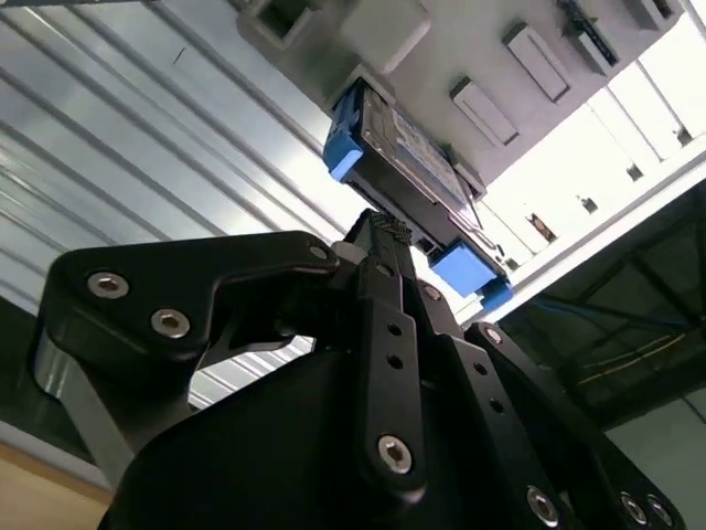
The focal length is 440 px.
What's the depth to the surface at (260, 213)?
15.0 inches
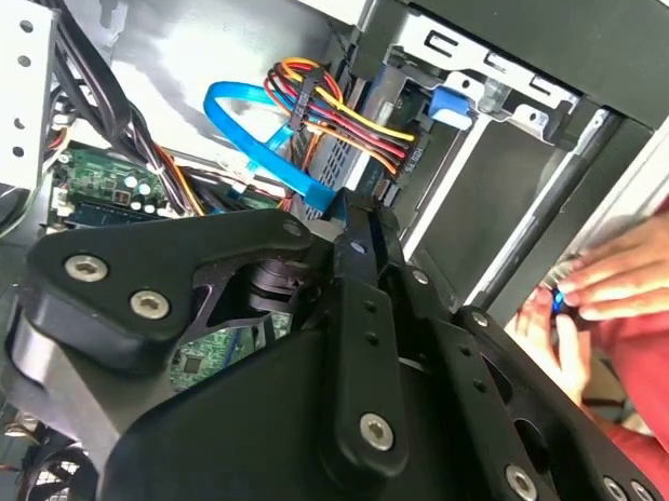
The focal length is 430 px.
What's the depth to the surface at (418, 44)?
5.6 inches
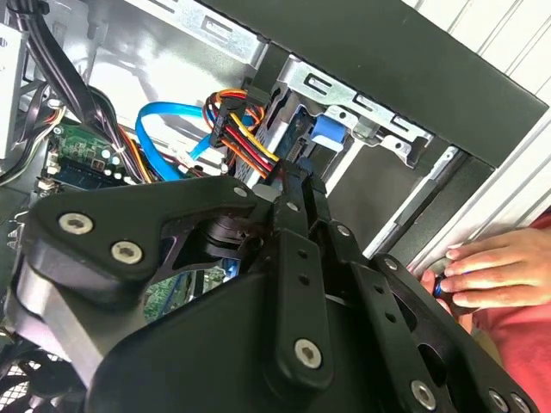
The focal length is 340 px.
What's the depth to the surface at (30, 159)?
12.1 inches
